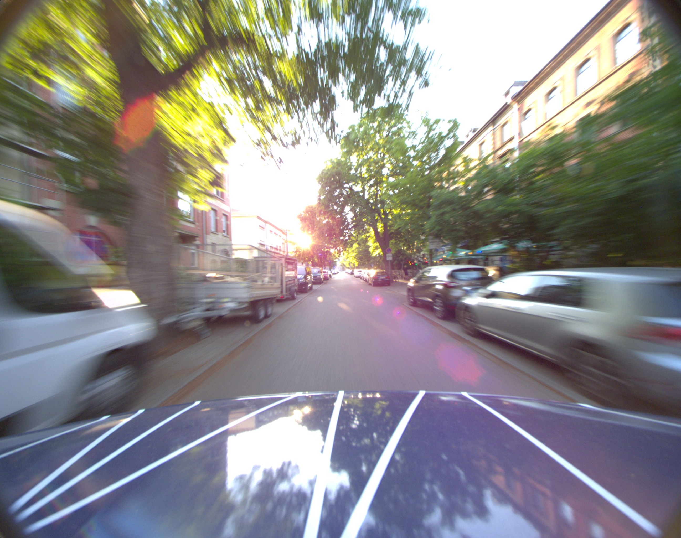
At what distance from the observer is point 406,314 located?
8.75 m

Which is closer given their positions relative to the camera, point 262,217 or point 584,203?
point 584,203

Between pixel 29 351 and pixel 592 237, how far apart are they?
11.2 m

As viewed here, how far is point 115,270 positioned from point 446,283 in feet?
24.3

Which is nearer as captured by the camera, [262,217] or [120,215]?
[120,215]

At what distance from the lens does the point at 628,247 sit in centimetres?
662

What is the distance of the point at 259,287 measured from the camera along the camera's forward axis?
7.12m

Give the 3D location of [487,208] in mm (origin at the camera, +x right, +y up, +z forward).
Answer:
(6347, 2747, 10422)

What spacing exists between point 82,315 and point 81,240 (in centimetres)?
259

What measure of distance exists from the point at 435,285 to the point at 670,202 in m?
5.34

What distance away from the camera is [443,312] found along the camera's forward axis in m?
6.61

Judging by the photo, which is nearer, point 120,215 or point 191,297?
point 120,215

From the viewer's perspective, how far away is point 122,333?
2637 mm

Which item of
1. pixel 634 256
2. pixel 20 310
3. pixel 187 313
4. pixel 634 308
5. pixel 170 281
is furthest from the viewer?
pixel 634 256

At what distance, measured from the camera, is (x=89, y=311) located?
205 centimetres

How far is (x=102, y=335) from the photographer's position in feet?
7.97

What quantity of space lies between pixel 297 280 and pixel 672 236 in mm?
14369

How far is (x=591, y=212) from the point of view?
7.21 meters

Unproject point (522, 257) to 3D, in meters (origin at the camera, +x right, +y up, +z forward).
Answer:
(8.20, 0.66, 10.87)

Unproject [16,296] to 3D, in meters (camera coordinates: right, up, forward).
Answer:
(-2.40, -0.18, 1.77)

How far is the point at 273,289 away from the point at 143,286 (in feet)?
13.0

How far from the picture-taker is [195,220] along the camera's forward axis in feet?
62.3

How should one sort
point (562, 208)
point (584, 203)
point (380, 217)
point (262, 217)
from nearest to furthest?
point (584, 203) → point (562, 208) → point (380, 217) → point (262, 217)
